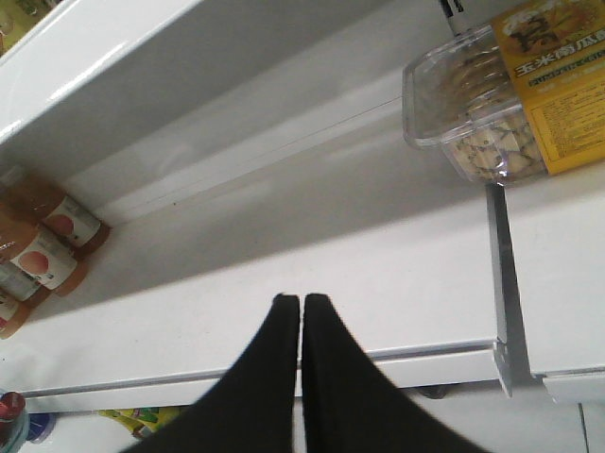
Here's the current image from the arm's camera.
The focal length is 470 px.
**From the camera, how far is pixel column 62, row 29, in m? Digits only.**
0.201

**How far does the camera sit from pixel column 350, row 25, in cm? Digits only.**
52.7

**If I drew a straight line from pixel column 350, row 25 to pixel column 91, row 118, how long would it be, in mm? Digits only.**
423

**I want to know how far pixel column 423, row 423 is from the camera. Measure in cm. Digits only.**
6.5

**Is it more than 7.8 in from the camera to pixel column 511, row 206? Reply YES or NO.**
YES

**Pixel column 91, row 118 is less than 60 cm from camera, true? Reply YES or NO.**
NO

